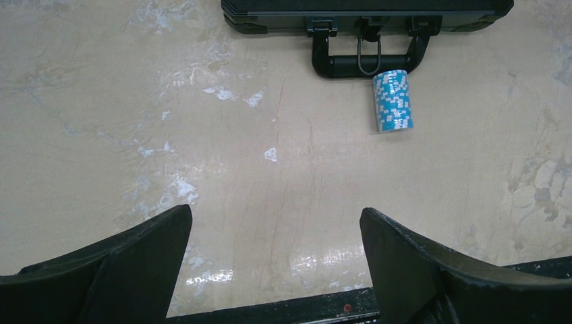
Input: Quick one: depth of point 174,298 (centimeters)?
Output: 34.5 cm.
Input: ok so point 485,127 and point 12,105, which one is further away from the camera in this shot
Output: Point 485,127.
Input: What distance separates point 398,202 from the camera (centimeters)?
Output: 37.5 cm.
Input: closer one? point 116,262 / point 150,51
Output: Point 116,262.
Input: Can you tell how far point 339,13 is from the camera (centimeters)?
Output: 31.5 cm.
